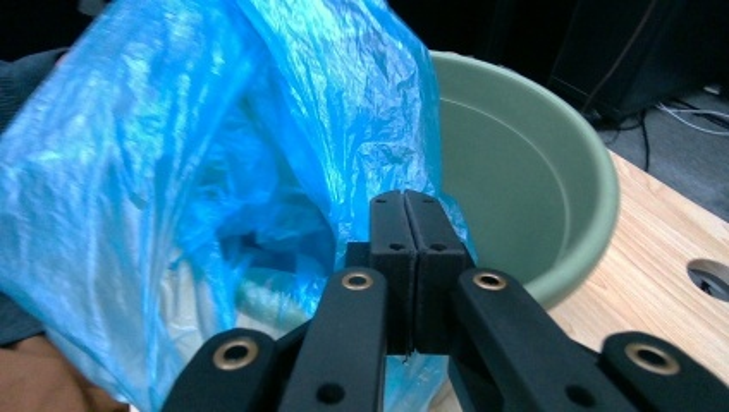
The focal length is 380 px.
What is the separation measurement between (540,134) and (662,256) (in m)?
0.270

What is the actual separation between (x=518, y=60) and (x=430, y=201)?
5.972 ft

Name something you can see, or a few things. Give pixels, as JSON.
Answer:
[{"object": "blue film", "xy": [258, 129]}]

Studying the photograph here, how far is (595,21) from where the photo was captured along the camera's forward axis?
52.97 inches

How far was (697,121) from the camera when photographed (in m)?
1.610

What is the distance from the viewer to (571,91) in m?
1.536

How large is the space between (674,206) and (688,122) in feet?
5.284

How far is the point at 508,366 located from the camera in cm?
5.2

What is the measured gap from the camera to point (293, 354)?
64 mm

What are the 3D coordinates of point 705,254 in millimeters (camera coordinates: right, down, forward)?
(346, 50, 376)

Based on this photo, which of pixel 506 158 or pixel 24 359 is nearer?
pixel 506 158

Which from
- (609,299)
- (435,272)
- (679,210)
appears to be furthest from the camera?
(679,210)

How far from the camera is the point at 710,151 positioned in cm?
146.3

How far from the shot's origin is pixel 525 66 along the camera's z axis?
1649 mm

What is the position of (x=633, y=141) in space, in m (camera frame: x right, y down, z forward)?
(1.101, -0.262, 1.514)

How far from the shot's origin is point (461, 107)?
25.5 centimetres

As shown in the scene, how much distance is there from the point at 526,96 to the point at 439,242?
0.609ft

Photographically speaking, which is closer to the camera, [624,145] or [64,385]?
[64,385]
